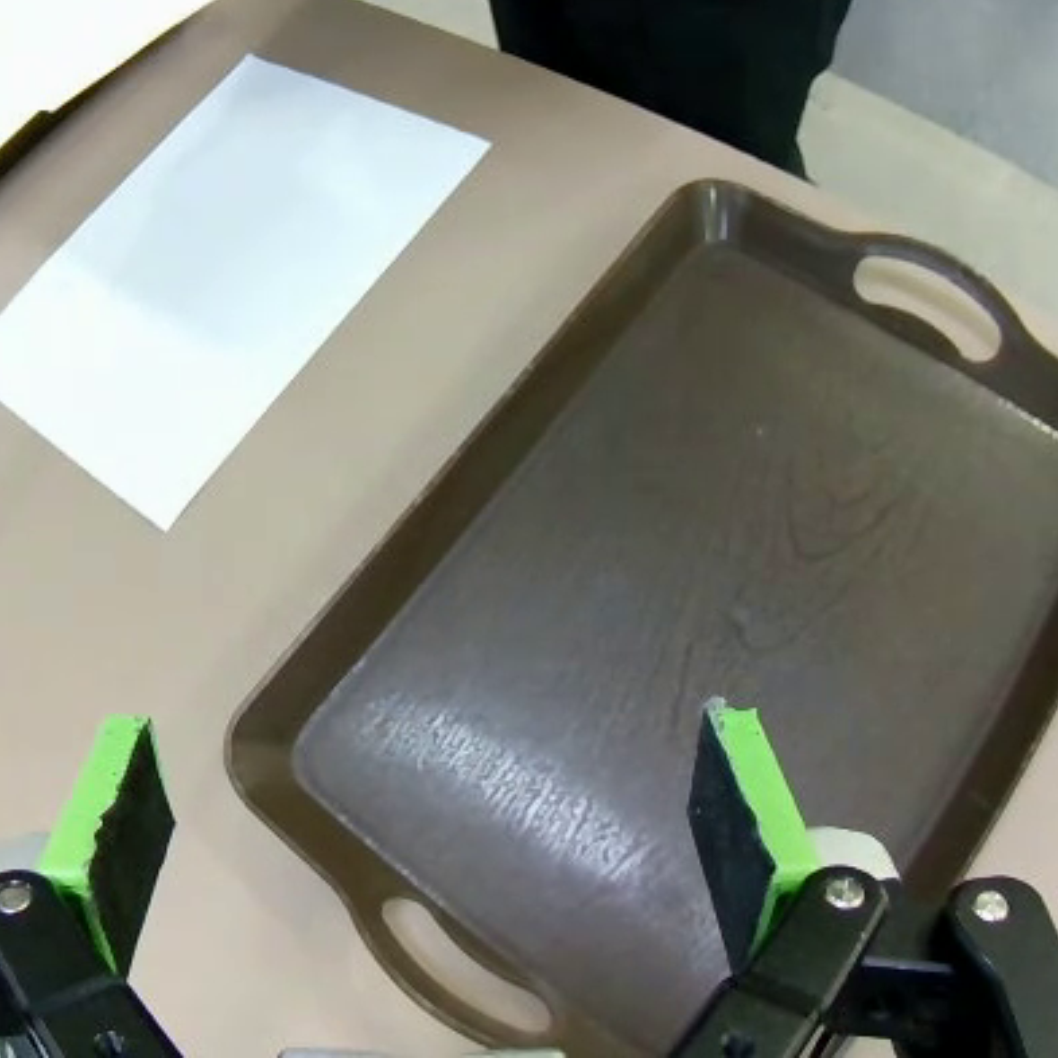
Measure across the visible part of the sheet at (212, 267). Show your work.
True size ~ 30.3 cm
Endpoints: (60, 449), (358, 94)
Size in the image = sqrt((358 - 60)**2 + (449 - 94)**2) = 463 px
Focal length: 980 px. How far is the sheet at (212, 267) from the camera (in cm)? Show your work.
Depth = focal length * true size / size in the image = 980 * 30.3 / 463 = 64.1 cm
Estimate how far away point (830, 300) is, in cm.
45.2
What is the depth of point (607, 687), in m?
0.409
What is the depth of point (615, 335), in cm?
48.3
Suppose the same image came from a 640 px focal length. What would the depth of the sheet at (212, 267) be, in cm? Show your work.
Depth = focal length * true size / size in the image = 640 * 30.3 / 463 = 41.9 cm
